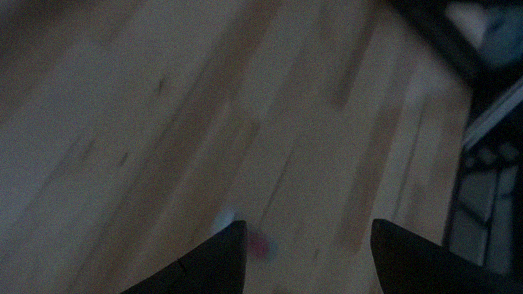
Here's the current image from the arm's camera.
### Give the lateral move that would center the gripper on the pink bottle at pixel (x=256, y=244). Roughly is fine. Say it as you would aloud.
Left: three centimetres

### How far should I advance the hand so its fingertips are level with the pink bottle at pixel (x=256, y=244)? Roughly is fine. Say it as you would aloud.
Seventeen centimetres

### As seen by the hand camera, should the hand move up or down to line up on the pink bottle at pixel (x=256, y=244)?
Down

